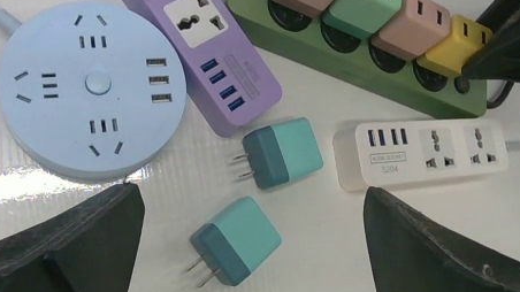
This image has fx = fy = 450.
Relative to the round blue socket hub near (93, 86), the green power strip near (354, 63) is on the right in the image.
If the robot picked up the round blue socket hub, it would carry it to the white power strip near (390, 155) by moving it to the right in the frame.
the on-screen vertical direction for getting the round blue socket hub to the white power strip near (390, 155) is down
The answer for where the white power strip near (390, 155) is vertically in the image relative to the green power strip near (354, 63) is down.
